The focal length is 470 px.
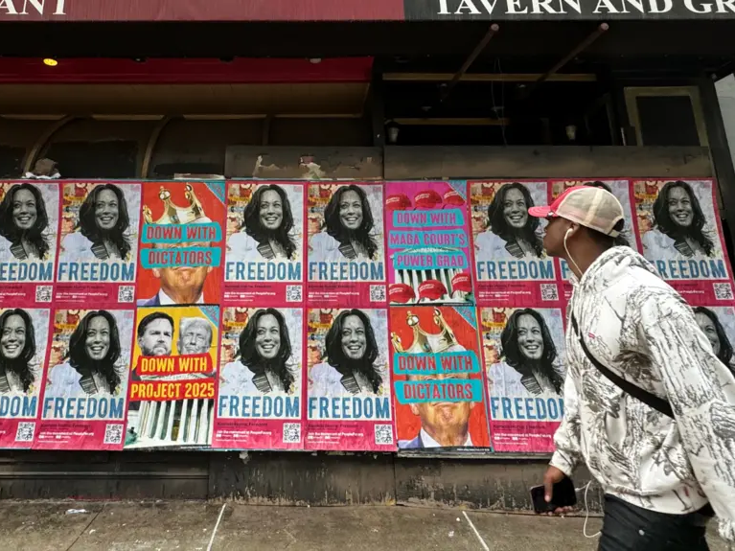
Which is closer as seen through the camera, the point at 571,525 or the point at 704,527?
the point at 704,527

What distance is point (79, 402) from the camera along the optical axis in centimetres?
461

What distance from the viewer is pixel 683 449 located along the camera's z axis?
1.56 m

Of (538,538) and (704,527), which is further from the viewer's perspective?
(538,538)

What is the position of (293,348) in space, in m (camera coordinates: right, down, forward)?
(-0.77, 0.75, 4.81)

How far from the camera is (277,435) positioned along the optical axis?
4.59 meters

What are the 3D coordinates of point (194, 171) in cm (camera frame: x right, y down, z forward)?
(-214, -129, 567)

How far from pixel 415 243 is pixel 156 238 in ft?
9.26

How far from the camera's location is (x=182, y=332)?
4.77m

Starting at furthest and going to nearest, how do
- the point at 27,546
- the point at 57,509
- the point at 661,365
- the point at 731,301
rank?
the point at 731,301
the point at 57,509
the point at 27,546
the point at 661,365

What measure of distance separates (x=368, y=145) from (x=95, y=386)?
4.18 meters

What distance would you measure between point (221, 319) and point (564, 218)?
12.4 feet

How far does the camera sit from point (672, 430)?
5.23 feet

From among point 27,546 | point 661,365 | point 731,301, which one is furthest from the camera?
point 731,301

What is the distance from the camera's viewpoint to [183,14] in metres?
4.18

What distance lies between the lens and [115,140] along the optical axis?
5.77m

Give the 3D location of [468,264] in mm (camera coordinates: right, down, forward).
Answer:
(1079, -114, 5133)

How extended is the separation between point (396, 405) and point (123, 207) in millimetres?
3673

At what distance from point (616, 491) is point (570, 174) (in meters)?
4.39

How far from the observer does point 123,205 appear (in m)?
5.11

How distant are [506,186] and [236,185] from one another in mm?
3042

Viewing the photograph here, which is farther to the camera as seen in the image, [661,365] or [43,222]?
[43,222]

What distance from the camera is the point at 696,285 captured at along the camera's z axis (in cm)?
525
